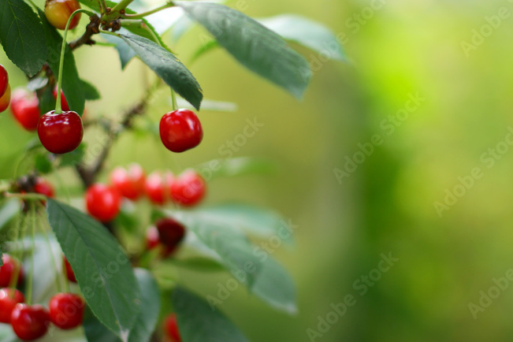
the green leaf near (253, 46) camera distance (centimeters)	26
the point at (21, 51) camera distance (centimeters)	27
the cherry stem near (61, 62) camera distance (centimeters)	26
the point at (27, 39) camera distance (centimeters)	27
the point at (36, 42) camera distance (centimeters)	27
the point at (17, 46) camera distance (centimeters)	27
